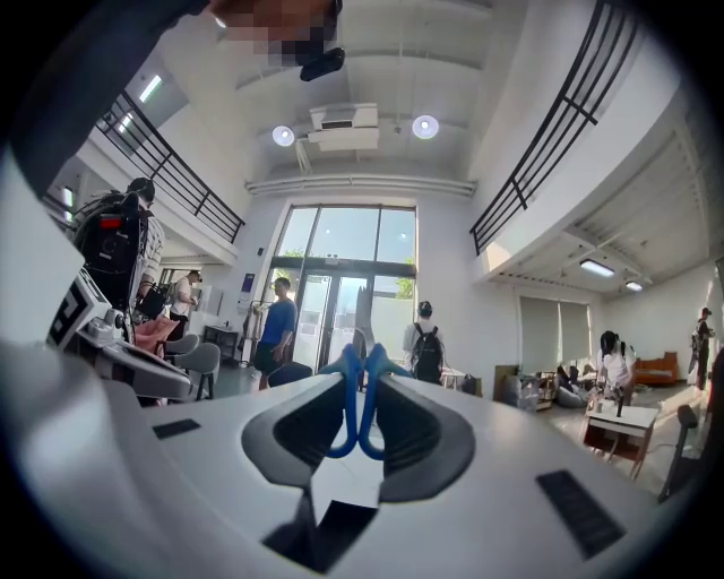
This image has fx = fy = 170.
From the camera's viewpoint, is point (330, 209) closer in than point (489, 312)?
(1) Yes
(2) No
2

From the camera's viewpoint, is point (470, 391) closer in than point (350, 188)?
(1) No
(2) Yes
2

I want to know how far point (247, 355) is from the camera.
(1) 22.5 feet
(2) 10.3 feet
2

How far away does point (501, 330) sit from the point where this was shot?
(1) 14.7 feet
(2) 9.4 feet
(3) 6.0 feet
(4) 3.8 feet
2

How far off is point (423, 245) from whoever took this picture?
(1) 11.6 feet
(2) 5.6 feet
1

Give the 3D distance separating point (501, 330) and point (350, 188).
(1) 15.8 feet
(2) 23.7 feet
1

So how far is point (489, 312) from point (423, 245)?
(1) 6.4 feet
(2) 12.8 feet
1

